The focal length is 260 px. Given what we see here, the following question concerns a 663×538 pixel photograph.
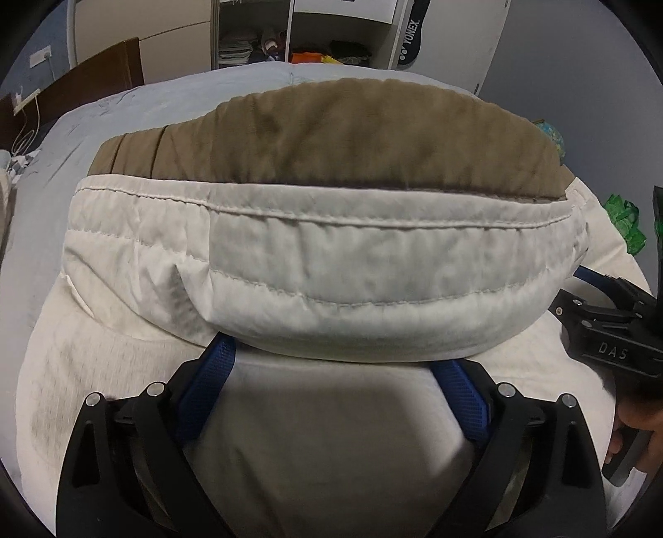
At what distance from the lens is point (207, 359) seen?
83 mm

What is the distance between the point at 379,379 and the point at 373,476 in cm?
4.1

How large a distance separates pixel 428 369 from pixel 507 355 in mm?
50

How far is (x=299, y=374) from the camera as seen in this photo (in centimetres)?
9.7

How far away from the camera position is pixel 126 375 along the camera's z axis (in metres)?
0.080

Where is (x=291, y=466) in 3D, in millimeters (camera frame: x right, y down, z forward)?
(-14, 69, 71)

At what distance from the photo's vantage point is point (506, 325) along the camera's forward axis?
6.9cm

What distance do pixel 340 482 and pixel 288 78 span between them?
1.980 ft

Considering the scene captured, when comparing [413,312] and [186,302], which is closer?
[413,312]

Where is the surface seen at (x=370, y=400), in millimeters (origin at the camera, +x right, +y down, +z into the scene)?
(16, 50, 91)

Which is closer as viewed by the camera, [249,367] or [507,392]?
[507,392]

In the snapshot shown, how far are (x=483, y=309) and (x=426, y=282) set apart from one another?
2.2cm

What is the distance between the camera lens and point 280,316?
0.069 metres

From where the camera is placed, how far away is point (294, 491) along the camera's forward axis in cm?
6.4

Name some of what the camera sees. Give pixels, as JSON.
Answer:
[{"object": "large cream garment", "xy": [331, 269]}, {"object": "tan band", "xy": [352, 137]}]

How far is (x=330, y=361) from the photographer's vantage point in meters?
0.102

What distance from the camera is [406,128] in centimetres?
5.1
